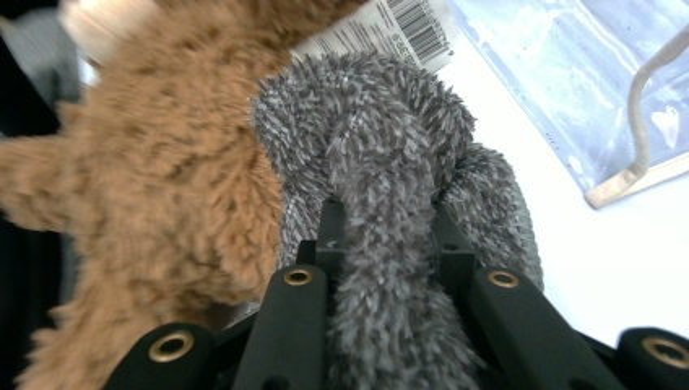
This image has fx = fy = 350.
<question>Depth comparison between the surface at x=413, y=285 and the surface at x=652, y=17: which is farther?</question>
<answer>the surface at x=652, y=17</answer>
<question>How far from the surface at x=49, y=85 is the surface at x=626, y=171? Roughly is fine.</question>
<answer>159 centimeters</answer>
<question>Along the viewing direction, how far away is the surface at x=535, y=296? Roughly is fine.</question>
<answer>7 centimeters</answer>
<question>Estimate depth: the surface at x=49, y=85. Roughly is fine.</question>
<answer>120 centimeters</answer>
